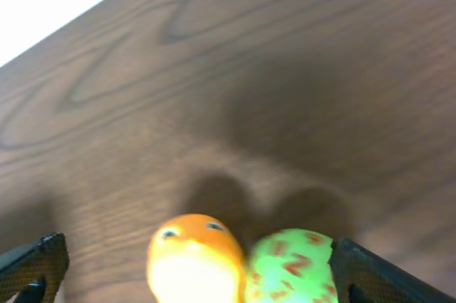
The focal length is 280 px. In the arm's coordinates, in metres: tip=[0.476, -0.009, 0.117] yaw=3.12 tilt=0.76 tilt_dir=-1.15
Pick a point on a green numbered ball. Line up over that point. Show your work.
Green numbered ball: at (289, 280)
Going straight down, the gripper lands at: (261, 240)
Error right in the image ≈ 0.024 m
Error up in the image ≈ -0.016 m
Image right, in the arm's axes = (cos(yaw), sin(yaw)) = (cos(3.12), sin(3.12)) = (-1.000, 0.022)
Image up, in the arm's axes = (-sin(yaw), cos(yaw)) = (-0.022, -1.000)
Move = error right × image right + error up × image up = 0.024 × (-1.000, 0.022) + (-0.016) × (-0.022, -1.000) = (-0.024, 0.017) m
New position = tip + move = (0.476, -0.009) + (-0.024, 0.017) = (0.452, 0.008) m
Length of the move = √((-0.024)² + 0.017²) = 0.029 m
Lined up to begin with (within 0.02 m)? 0.029 ≥ 0.02, so no
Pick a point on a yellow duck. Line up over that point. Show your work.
Yellow duck: at (196, 277)
Going straight down, the gripper lands at: (261, 240)
Error right in the image ≈ -0.026 m
Error up in the image ≈ -0.018 m
Image right, in the arm's axes = (cos(yaw), sin(yaw)) = (cos(3.12), sin(3.12)) = (-1.000, 0.022)
Image up, in the arm's axes = (-sin(yaw), cos(yaw)) = (-0.022, -1.000)
Move = error right × image right + error up × image up = -0.026 × (-1.000, 0.022) + (-0.018) × (-0.022, -1.000) = (0.026, 0.017) m
New position = tip + move = (0.476, -0.009) + (0.026, 0.017) = (0.502, 0.008) m
Length of the move = √(0.026² + 0.017²) = 0.031 m
Lined up to begin with (within 0.02 m)? 0.031 ≥ 0.02, so no
